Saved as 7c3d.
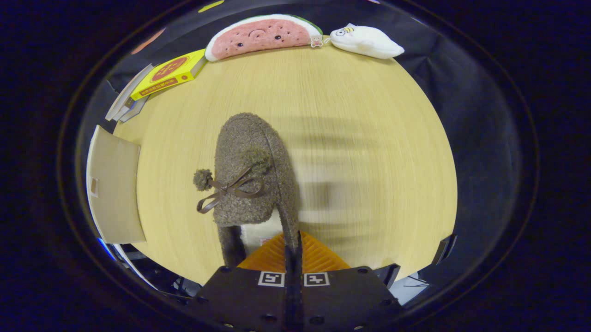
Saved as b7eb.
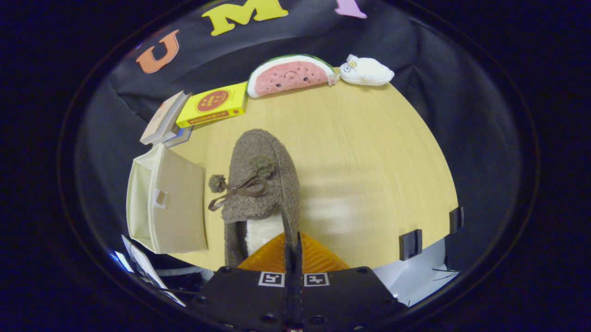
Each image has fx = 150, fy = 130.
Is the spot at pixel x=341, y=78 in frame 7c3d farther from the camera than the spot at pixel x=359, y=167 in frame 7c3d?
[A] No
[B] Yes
B
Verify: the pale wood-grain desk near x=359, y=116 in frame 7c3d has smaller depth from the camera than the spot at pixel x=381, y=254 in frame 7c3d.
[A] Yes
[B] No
B
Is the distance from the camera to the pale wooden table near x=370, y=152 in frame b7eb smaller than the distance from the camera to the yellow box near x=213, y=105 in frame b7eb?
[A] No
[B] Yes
B
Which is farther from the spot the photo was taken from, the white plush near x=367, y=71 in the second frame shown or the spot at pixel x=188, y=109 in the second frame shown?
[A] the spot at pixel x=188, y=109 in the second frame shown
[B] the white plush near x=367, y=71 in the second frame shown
A
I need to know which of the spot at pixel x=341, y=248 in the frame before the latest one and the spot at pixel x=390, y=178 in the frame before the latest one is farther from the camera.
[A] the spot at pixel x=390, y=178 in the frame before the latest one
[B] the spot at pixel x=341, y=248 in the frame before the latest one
A
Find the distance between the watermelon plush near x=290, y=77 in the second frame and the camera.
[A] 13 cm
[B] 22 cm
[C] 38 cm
C
